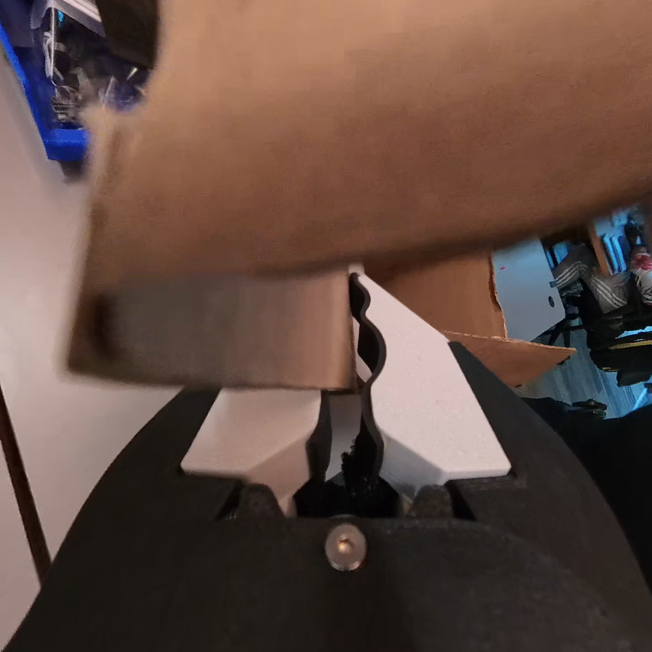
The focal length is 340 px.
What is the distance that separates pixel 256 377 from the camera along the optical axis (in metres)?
0.073

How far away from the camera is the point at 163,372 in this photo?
0.209ft

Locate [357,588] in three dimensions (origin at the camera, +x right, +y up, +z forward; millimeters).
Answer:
(4, -35, 46)

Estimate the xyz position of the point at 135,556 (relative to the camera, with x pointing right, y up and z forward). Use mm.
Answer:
(-29, -35, 55)

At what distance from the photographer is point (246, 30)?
4.2 centimetres

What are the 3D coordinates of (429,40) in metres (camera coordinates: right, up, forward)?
(0.012, 0.034, 0.037)

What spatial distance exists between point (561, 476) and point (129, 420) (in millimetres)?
375

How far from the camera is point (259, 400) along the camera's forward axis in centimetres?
8.0

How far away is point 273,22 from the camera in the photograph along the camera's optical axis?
0.041 meters

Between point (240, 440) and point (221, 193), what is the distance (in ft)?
0.158

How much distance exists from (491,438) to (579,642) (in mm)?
32

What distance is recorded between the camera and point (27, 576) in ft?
0.962

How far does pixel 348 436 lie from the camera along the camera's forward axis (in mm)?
478

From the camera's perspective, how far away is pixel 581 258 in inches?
77.72

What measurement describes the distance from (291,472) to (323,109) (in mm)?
64

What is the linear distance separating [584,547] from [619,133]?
0.198 ft

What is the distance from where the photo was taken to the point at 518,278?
0.869m

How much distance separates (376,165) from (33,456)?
38.8 centimetres
